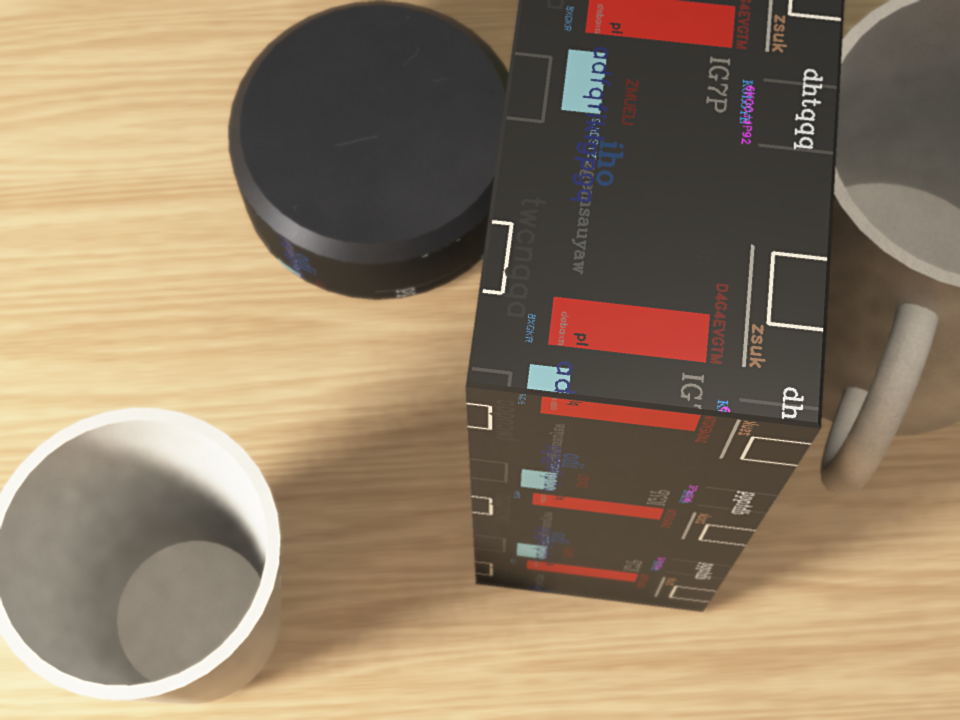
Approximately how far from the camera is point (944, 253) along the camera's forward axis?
0.468 metres

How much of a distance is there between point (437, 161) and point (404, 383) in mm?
65

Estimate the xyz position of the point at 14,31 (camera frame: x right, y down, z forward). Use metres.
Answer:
(-0.148, -0.104, 0.502)

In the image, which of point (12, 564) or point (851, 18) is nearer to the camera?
point (12, 564)

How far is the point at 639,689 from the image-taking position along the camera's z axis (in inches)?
16.90

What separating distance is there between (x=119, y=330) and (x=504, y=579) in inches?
5.42

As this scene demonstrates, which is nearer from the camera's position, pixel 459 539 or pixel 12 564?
pixel 12 564

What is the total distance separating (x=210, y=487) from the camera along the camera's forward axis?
40.0cm

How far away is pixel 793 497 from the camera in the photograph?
44.7cm

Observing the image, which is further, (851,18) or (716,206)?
(851,18)

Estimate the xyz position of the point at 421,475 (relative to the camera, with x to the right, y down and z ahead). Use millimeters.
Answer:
(-17, 33, 450)

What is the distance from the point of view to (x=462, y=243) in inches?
17.59

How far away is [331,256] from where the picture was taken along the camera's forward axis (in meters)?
0.440

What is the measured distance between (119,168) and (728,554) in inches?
9.02

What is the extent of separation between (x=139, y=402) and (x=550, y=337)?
20.8cm

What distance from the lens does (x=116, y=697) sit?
34.8cm

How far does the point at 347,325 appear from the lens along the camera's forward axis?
1.530 ft
